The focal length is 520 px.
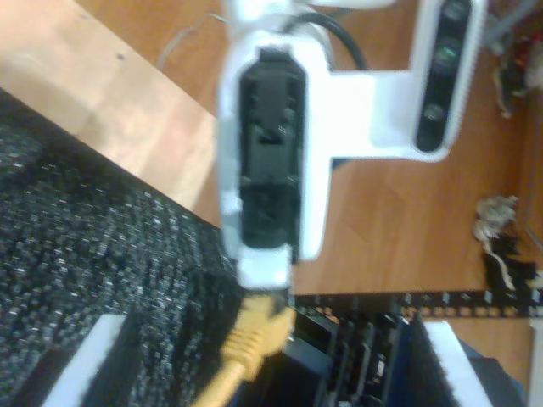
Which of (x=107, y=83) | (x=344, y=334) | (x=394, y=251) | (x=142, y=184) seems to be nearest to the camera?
(x=142, y=184)

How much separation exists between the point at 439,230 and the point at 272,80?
1995mm

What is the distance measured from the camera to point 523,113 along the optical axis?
2.73 meters

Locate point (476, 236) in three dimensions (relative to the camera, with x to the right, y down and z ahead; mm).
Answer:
(888, 158, 2325)

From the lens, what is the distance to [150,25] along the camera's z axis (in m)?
1.35

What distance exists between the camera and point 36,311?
18.35 inches

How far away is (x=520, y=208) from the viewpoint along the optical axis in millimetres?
2409

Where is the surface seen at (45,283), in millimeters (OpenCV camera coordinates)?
(-212, 75, 474)

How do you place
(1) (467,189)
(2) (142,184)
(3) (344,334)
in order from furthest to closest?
(1) (467,189) > (3) (344,334) > (2) (142,184)

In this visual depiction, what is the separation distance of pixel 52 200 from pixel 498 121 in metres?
2.52

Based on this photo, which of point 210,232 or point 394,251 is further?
point 394,251

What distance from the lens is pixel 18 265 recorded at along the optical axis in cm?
45.9

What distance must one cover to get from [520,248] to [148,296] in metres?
2.17

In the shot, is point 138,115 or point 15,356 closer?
point 15,356

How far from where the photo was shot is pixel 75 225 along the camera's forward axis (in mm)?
496

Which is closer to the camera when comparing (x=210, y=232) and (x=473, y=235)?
(x=210, y=232)

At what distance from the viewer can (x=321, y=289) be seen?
1.60 metres

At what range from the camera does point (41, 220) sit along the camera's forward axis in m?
0.48

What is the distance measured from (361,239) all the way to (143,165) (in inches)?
48.04

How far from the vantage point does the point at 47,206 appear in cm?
48.0

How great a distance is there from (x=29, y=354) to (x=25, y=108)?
22.0 cm

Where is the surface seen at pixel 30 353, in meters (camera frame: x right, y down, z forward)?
(-0.218, 0.134, 0.460)

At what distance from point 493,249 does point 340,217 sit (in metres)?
1.02
